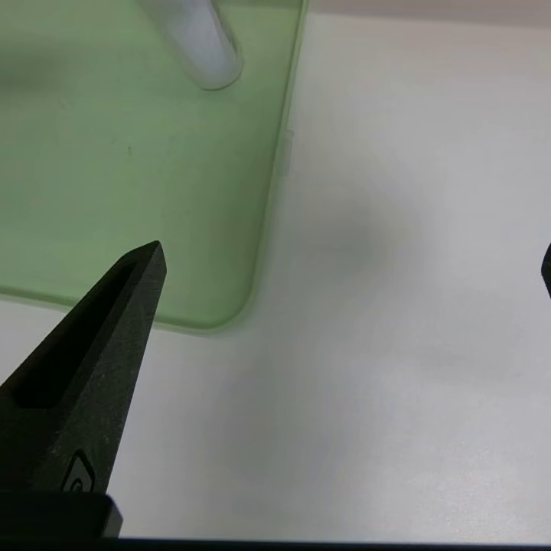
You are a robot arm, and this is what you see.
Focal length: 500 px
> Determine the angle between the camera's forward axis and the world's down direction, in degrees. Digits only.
13
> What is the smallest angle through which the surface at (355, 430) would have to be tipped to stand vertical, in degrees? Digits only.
90
